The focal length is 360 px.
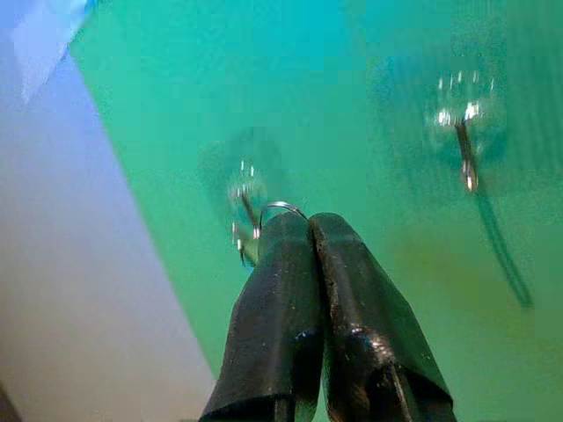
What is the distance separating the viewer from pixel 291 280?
66mm

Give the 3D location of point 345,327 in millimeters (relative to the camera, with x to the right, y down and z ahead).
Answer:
(11, 20, 60)

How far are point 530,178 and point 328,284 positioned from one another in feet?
0.294

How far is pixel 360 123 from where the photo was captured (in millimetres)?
138

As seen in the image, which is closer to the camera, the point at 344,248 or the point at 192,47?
the point at 344,248

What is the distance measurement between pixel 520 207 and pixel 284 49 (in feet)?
0.343

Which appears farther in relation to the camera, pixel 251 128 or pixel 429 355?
pixel 251 128

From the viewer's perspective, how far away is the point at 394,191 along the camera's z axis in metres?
0.140

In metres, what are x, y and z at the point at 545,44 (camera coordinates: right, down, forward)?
(0.077, -0.047, 0.103)

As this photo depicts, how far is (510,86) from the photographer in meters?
0.111

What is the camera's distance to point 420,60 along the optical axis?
4.73 inches

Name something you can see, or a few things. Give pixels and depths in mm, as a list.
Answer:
- hook (245,198): 182 mm

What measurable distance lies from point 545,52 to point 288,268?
0.101m

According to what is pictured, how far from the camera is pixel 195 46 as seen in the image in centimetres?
16.8

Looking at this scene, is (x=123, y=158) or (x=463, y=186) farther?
(x=123, y=158)

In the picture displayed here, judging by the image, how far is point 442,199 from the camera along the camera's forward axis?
0.132 meters

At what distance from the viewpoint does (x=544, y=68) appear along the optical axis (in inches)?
4.14

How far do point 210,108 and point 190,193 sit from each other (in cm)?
5.4
